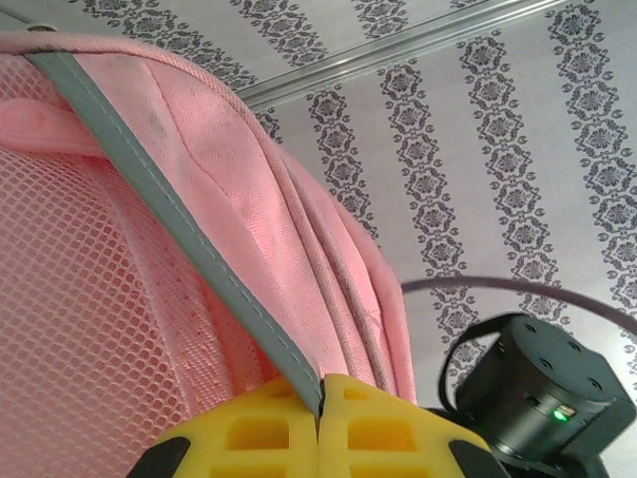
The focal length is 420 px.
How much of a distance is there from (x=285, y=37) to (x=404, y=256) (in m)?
0.40

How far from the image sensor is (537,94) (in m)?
0.65

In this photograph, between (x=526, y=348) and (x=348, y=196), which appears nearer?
(x=526, y=348)

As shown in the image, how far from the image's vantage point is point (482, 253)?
0.69 metres

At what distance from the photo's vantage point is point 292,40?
2.077 ft

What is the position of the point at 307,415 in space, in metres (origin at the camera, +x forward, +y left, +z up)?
(0.071, 0.002, -0.030)

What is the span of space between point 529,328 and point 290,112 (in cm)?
63.9

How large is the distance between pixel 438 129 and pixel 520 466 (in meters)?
0.57

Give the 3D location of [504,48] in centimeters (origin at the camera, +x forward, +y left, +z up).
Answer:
(66.3, -29.8, 30.5)

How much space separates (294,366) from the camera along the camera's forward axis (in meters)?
0.08

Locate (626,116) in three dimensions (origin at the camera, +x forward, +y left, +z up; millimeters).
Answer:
(622, -465, 184)

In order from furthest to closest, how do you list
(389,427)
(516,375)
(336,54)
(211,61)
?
1. (336,54)
2. (211,61)
3. (516,375)
4. (389,427)

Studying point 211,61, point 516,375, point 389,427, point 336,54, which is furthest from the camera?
point 336,54

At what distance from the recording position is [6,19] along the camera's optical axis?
1.327 ft

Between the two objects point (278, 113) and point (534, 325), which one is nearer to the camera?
point (534, 325)

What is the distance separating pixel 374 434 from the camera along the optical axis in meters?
0.07

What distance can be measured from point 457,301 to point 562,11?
1.583ft

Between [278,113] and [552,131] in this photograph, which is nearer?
[552,131]

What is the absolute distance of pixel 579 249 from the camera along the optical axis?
0.65m

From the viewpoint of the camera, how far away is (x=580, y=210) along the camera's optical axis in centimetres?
64.7

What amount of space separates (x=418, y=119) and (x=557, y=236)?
11.61 inches

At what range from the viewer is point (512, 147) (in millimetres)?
670

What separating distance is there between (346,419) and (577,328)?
726 millimetres
